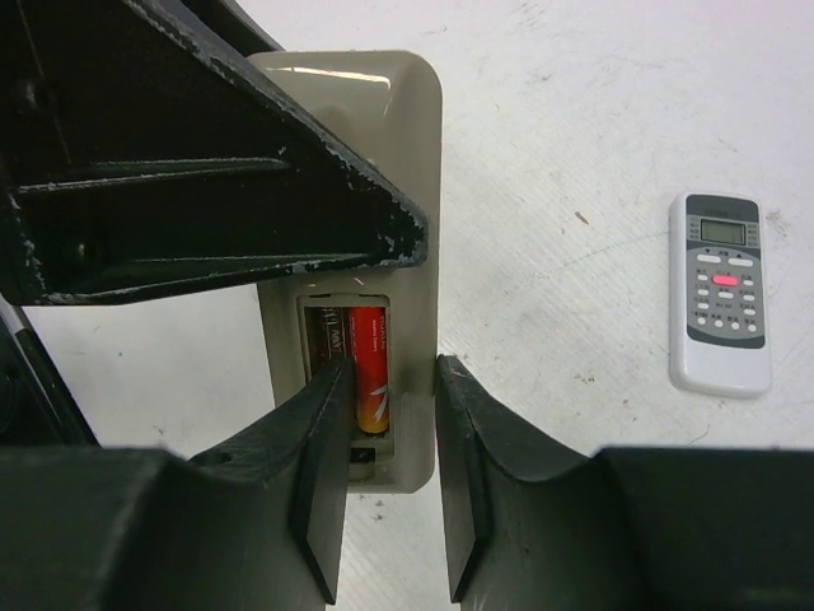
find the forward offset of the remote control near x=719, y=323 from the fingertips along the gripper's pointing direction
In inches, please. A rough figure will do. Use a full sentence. To be level with the remote control near x=719, y=323, the gripper must still advance 4 inches.
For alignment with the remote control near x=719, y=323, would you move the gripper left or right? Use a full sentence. To reach the remote control near x=719, y=323, the hand has to go right.
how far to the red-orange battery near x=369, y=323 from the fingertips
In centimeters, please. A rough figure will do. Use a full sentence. The separation between the fingertips and the red-orange battery near x=369, y=323 measures 2 centimeters.
